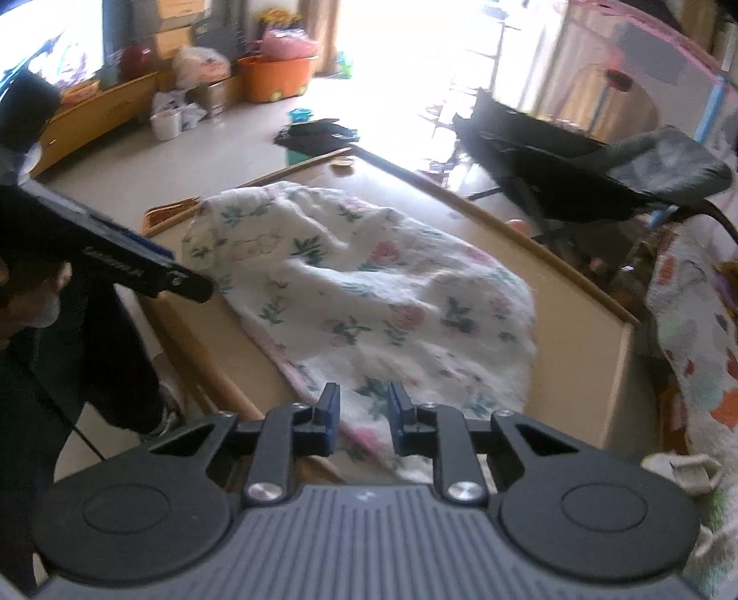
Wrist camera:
[request] Compute the depth of pixel (x=650, y=407) in camera coordinates. Answer in centimeters. Just the number.
[reply] 79.5
[request] Which is the more faraway one, pixel (x=152, y=319) or pixel (x=366, y=14)?
[reply] pixel (x=366, y=14)
[request] Camera distance of pixel (x=235, y=251) (centimeters)? Just the number.
[reply] 26.9
[request] What's the z-distance of pixel (x=322, y=261) from the camera (centimeters)? Just the number.
[reply] 30.1
